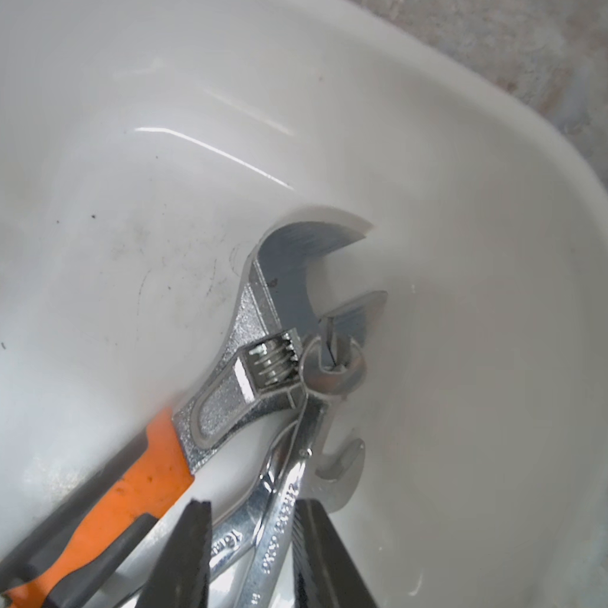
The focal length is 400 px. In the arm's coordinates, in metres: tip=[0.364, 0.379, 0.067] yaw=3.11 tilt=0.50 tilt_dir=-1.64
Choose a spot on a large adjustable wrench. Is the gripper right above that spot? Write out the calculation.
Large adjustable wrench: pixel (58, 567)
Spot straight below the gripper: (257, 450)
Offset right in the image ≈ -0.062 m
Offset up in the image ≈ -0.031 m
Image right, in the arm's axes = (cos(yaw), sin(yaw)) = (cos(3.11), sin(3.11)) = (-1.000, 0.032)
Image up, in the arm's axes = (-sin(yaw), cos(yaw)) = (-0.032, -1.000)
Move = offset right · image right + offset up · image up = -0.062 · (-1.000, 0.032) + (-0.031) · (-0.032, -1.000) = (0.063, 0.029) m
New position = tip + move = (0.364, 0.379) + (0.063, 0.029) = (0.427, 0.408) m
Distance to move = √(0.063² + 0.029²) = 0.069 m
Lined up (within 0.02 m)? 0.069 ≥ 0.02, so no
